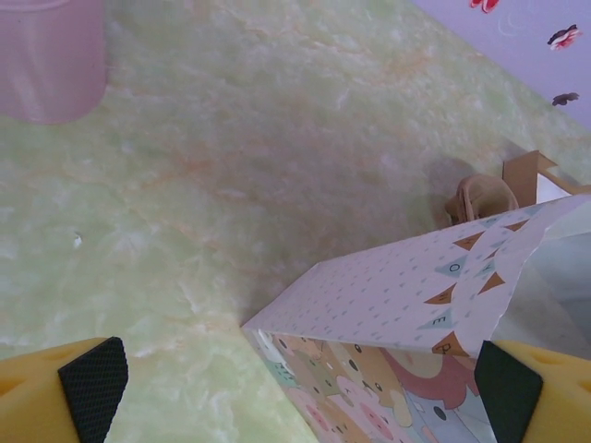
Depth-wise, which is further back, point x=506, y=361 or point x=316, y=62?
point x=316, y=62
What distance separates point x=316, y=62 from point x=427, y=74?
8.0 inches
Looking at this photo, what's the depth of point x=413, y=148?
20.1 inches
